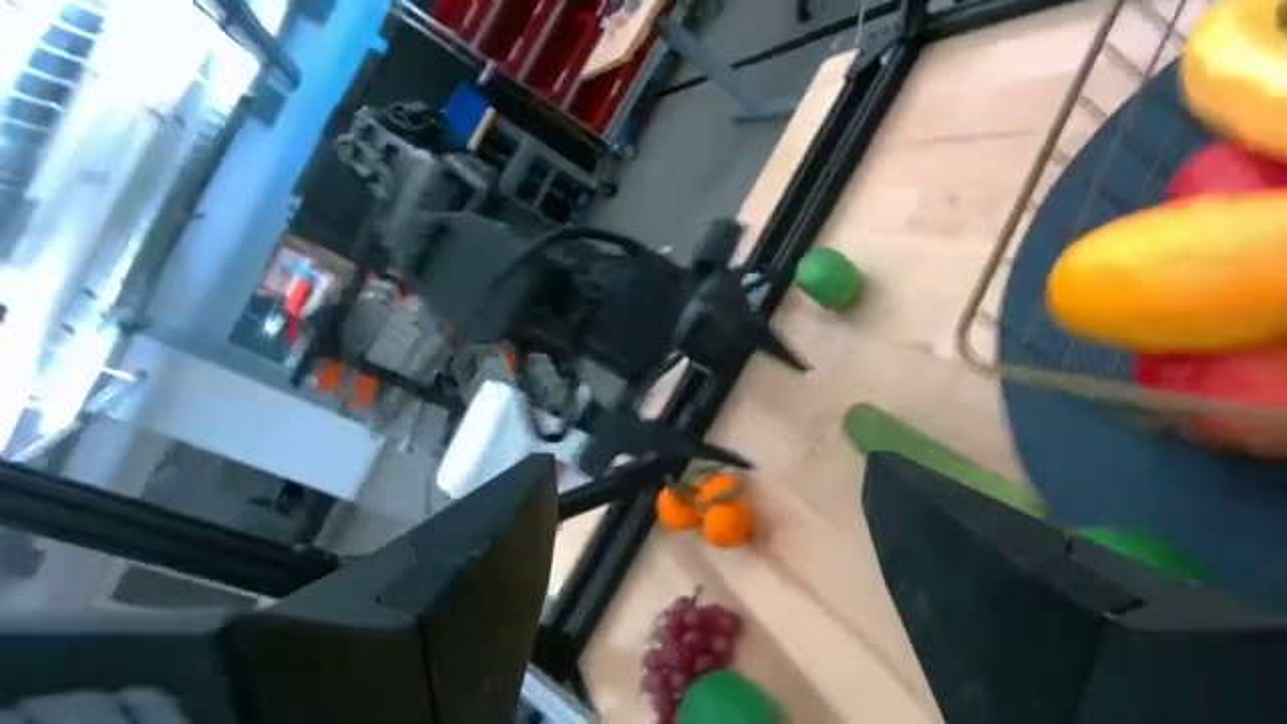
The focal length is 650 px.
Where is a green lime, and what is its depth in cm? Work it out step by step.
Location: (829, 278)
Endpoints: (805, 254), (853, 302)
Apparent size = sqrt((853 - 805)^2 + (302 - 254)^2) = 68 px
Actual size ≈ 5.8 cm
Distance = focal length * actual size / apparent size = 650 * 5.8 / 68 = 55.4 cm
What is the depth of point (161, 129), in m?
3.771
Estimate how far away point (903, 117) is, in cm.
61.7
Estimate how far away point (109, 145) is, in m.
3.532
